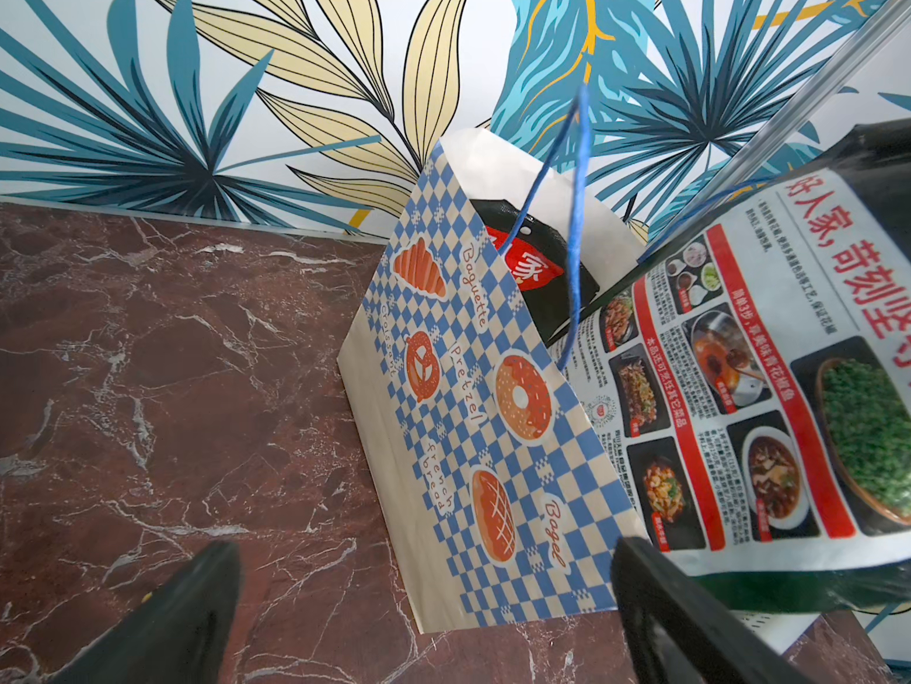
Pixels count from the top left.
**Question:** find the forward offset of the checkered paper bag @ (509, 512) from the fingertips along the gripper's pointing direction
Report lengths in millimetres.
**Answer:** 109 millimetres

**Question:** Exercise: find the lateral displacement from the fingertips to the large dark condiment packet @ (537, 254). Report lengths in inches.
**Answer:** right 3.9 inches

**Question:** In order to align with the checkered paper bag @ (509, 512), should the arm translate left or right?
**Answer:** right

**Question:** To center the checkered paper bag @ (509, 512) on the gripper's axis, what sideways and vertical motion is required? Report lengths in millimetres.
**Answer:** right 53 millimetres; down 117 millimetres

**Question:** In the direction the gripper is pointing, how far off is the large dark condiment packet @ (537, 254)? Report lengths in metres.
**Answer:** 0.274 metres

